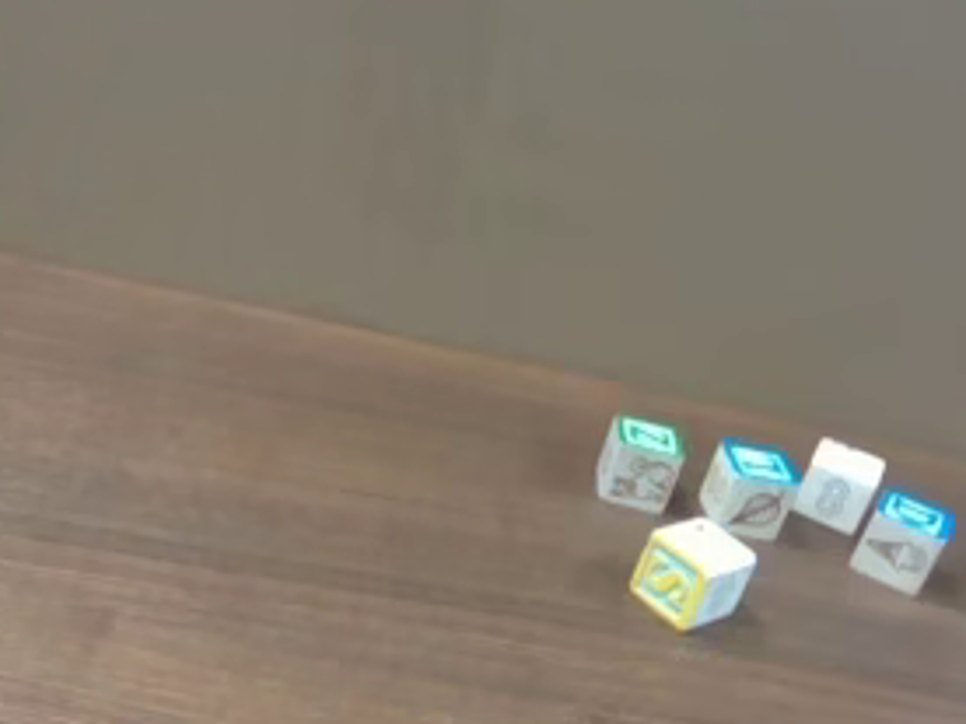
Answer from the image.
If a line-scan sensor read this frame column by column starting from the left edge, which would it capture first, the baseball cube @ (841, 484) or the tree cube @ (694, 571)?
the tree cube

Sweeping the tree cube @ (694, 571) closer to the baseball cube @ (841, 484): fingers go on which side of the tree cube @ (694, 571), right or left, in the camera view?
left

